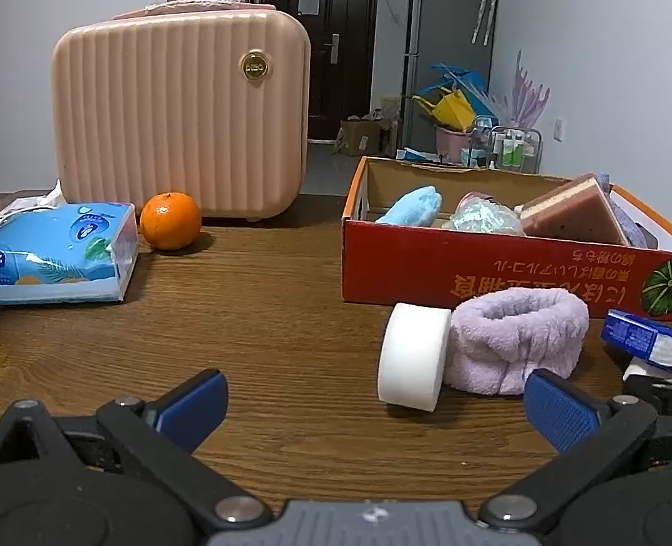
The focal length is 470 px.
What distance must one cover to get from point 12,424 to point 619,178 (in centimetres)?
155.8

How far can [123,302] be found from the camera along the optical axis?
1.180ft

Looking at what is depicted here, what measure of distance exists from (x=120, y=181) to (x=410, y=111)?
2.680 metres

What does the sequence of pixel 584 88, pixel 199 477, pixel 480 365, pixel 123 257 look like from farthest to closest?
pixel 584 88
pixel 123 257
pixel 480 365
pixel 199 477

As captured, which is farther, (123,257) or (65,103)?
(65,103)

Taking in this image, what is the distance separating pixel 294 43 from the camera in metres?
0.429

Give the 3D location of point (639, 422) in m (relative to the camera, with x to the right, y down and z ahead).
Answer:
(0.062, 0.032, 0.078)

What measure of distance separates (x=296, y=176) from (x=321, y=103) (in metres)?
4.406

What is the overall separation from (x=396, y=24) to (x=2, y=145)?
371.5 centimetres

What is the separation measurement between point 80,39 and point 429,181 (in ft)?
1.455

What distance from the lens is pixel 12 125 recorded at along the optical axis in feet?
8.195

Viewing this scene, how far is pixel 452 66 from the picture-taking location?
2.536m

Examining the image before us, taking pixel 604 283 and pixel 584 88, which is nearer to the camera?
pixel 604 283

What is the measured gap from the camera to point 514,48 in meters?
2.235

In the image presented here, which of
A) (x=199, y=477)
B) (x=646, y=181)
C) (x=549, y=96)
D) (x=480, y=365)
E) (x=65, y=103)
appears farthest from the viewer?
(x=549, y=96)

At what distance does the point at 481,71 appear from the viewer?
2.736m

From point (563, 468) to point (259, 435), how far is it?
0.659 feet

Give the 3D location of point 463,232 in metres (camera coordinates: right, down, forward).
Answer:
(0.092, -0.029, 0.330)

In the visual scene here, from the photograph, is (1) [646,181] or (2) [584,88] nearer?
(1) [646,181]

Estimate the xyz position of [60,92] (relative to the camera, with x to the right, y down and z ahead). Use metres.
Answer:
(-0.319, -0.200, 0.436)

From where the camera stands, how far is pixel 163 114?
17.85 inches

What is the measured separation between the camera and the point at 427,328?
23.9 cm

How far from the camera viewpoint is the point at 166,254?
44.4 cm
